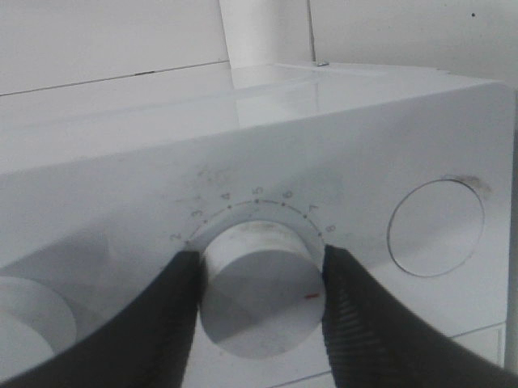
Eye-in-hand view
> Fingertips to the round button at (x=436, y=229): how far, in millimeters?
64 mm
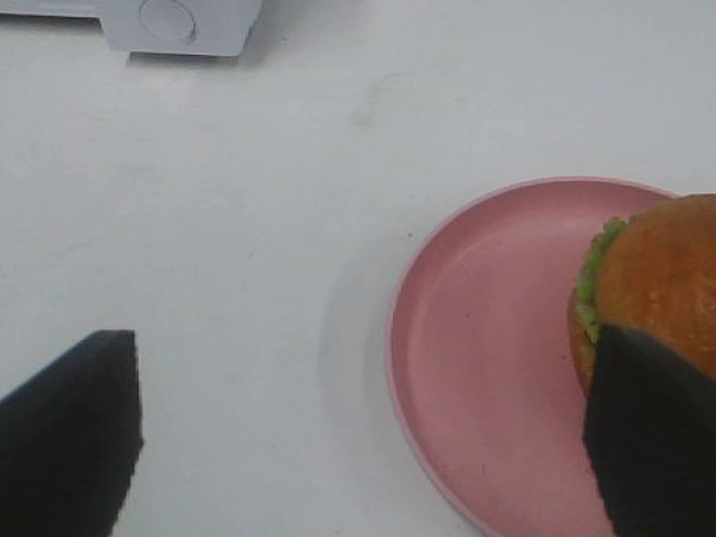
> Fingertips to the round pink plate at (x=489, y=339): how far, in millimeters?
284 mm
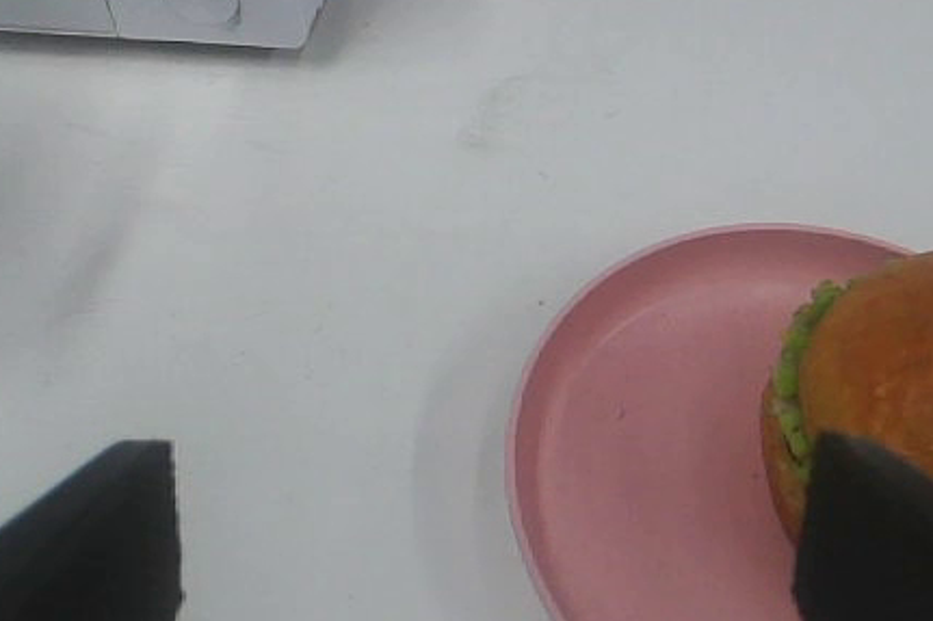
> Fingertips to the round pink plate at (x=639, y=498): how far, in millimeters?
269 mm
